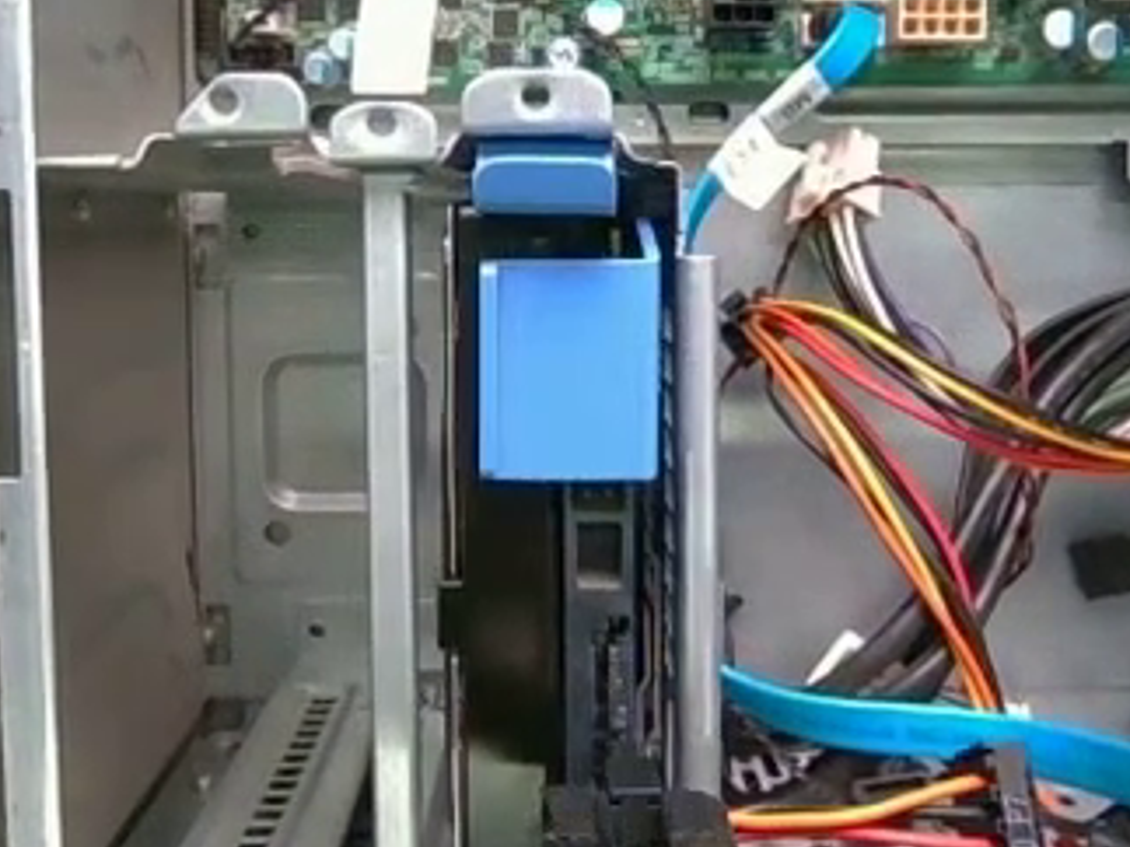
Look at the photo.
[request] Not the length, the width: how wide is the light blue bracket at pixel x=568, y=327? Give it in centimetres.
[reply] Around 2.1cm across.
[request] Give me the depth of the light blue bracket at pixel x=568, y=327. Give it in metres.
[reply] Its depth is about 0.162m.
